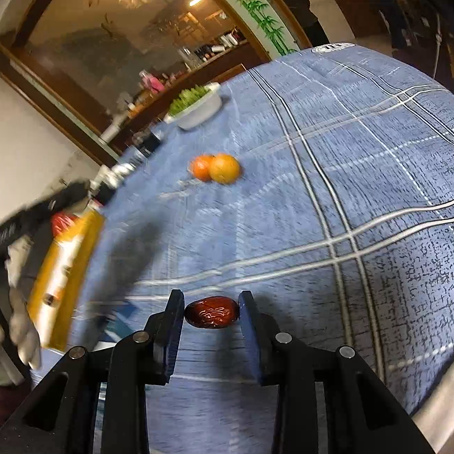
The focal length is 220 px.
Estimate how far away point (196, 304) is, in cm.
11.6
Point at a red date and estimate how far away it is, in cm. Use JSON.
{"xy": [216, 312], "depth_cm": 10.9}
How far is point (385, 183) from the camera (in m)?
0.117
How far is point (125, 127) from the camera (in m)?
1.231
